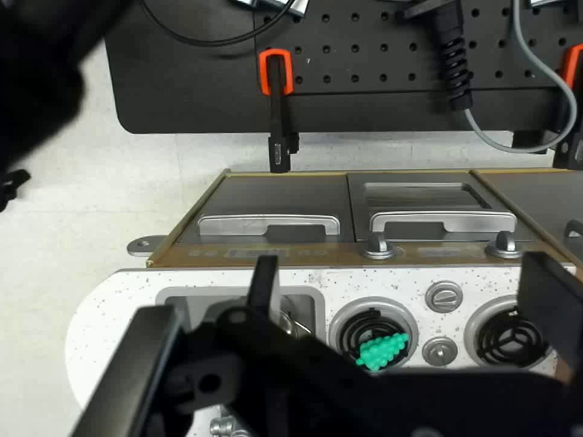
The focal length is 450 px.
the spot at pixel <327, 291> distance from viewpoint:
65.6cm
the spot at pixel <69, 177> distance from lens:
124.0cm
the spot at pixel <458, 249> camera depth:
65.1cm
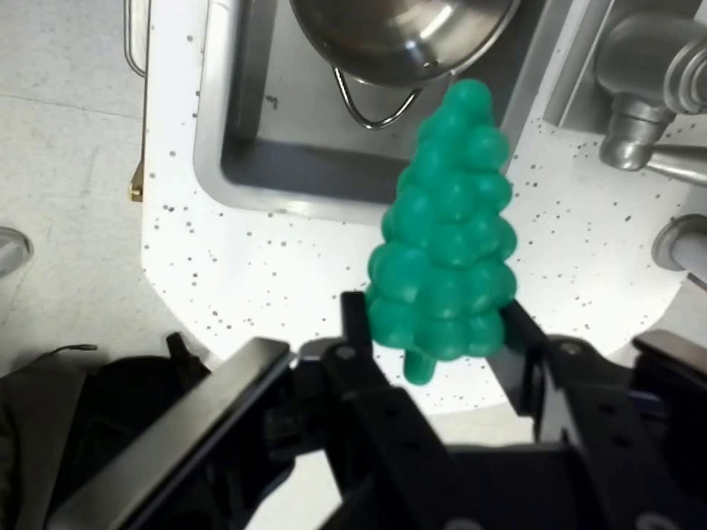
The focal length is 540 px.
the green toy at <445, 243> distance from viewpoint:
14.7cm
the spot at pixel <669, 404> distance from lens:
11.1cm
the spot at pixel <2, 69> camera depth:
76.1cm
